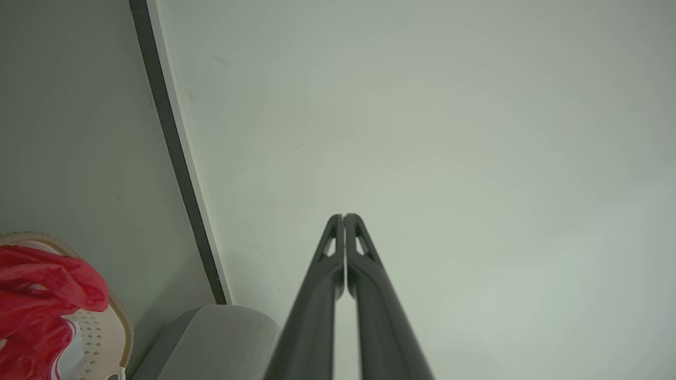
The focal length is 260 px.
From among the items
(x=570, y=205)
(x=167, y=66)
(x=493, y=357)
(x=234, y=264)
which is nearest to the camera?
(x=167, y=66)

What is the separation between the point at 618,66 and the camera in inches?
22.31

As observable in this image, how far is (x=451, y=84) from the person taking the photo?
0.613 m

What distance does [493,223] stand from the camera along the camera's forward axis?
78.5 cm

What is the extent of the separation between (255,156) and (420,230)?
54.2 cm

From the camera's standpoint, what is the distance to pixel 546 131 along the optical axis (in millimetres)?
649

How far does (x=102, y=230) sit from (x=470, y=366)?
1.407 metres

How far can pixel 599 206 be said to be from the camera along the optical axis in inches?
28.85

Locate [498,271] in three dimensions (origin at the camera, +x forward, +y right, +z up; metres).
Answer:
(0.869, 0.540, -0.241)

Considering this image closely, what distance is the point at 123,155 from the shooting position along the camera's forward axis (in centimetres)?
56.5

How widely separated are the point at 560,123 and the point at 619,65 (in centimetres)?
17.3

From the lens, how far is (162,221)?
699 mm

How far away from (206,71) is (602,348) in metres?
1.776

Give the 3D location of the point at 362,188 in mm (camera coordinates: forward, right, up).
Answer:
(750, 66, 35)

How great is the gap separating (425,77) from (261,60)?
1.284 ft

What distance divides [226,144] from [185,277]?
1.470 feet

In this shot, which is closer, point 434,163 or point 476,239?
point 434,163

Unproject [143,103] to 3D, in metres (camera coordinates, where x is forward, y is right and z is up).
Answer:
(0.616, -0.484, 0.240)

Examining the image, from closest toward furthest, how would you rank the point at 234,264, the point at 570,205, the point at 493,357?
1. the point at 570,205
2. the point at 234,264
3. the point at 493,357

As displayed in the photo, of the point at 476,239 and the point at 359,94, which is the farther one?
the point at 476,239

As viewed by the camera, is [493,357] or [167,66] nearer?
[167,66]

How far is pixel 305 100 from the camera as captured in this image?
64.5 centimetres

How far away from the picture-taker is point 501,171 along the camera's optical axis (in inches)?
27.88
